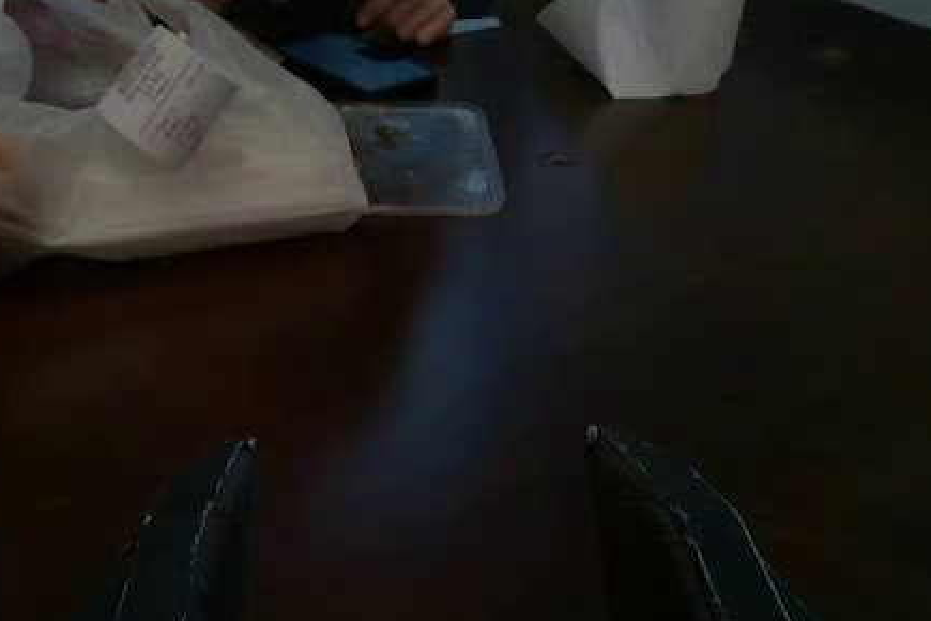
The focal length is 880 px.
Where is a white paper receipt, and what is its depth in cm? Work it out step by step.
Location: (165, 99)
Endpoints: (135, 141), (199, 56)
Size in pixels = √((199 - 135)² + (141 - 56)²) = 106 px
Actual size ≈ 5.1 cm
Distance from the camera = focal length · actual size / size in pixels = 880 · 5.1 / 106 = 42.3 cm
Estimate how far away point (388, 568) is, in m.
0.298
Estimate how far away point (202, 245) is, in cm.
46.4
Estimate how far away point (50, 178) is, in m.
0.424
